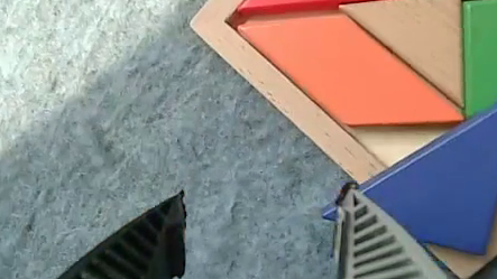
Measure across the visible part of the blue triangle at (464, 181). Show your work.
Real size ≈ 2.9 cm
Opposite edges: (438, 138), (492, 226)
Size in the image = √((492 - 438)² + (226 - 138)²) = 103 px
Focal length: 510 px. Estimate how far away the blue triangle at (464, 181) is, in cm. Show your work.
Depth = focal length · real size / size in the image = 510 · 2.9 / 103 = 14.4 cm
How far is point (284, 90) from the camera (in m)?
0.166
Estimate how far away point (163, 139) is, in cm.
18.6
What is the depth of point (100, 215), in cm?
19.5
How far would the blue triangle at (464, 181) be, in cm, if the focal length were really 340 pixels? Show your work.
Depth = focal length · real size / size in the image = 340 · 2.9 / 103 = 9.6 cm
